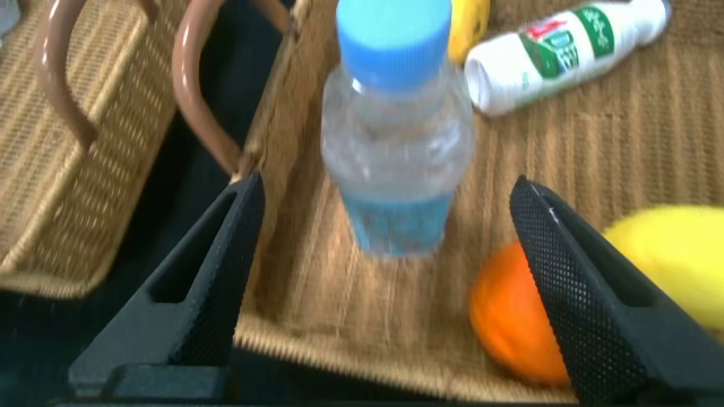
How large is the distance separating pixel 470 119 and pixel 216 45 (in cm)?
28.4

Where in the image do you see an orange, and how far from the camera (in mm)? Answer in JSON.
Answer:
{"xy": [515, 317], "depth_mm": 167}

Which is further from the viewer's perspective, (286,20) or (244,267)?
(286,20)

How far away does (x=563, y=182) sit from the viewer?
0.261 metres

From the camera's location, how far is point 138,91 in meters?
0.268

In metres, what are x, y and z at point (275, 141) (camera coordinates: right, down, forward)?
(-0.055, -0.043, 0.241)

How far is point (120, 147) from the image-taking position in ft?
0.854

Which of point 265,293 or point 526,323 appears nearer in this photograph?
point 526,323

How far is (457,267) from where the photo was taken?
0.245 m

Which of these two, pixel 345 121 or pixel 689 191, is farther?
pixel 689 191

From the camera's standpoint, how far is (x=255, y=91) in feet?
1.032

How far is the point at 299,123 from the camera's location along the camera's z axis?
27.6 cm

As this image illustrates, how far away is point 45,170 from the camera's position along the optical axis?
0.980ft

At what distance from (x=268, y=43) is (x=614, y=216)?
1.023 feet

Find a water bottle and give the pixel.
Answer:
(395, 124)

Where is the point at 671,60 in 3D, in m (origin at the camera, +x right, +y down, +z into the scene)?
(0.247, -0.117, 0.288)

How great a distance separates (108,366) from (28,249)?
0.201 m

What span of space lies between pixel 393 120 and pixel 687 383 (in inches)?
3.68

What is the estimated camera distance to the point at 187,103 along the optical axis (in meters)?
0.176

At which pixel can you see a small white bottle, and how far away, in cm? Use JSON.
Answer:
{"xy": [566, 51], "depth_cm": 24.2}
